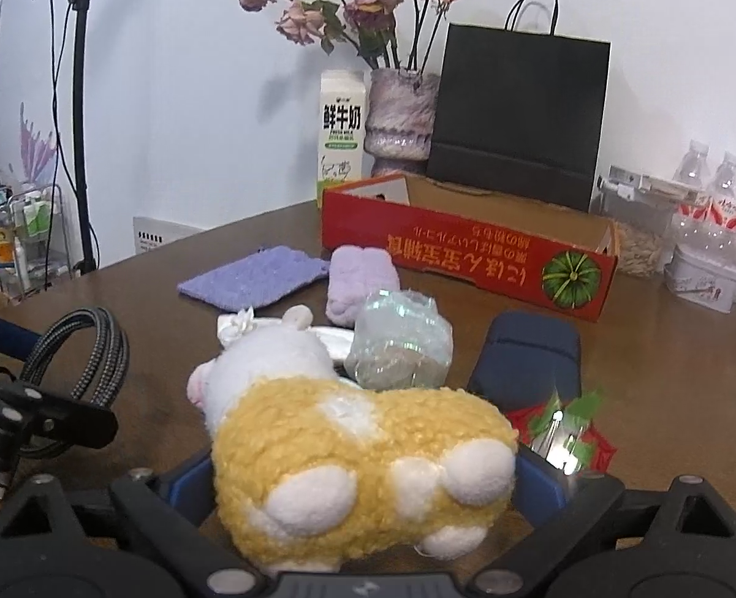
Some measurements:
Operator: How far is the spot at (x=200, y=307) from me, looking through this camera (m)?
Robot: around 0.370 m
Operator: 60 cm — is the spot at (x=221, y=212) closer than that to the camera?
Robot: no
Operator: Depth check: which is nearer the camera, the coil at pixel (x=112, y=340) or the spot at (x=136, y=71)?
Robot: the coil at pixel (x=112, y=340)
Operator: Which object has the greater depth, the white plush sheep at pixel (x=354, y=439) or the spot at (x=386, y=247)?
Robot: the spot at (x=386, y=247)
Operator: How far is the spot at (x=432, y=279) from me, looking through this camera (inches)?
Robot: around 18.5 in
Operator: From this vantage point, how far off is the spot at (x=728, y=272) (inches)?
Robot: around 18.8 in
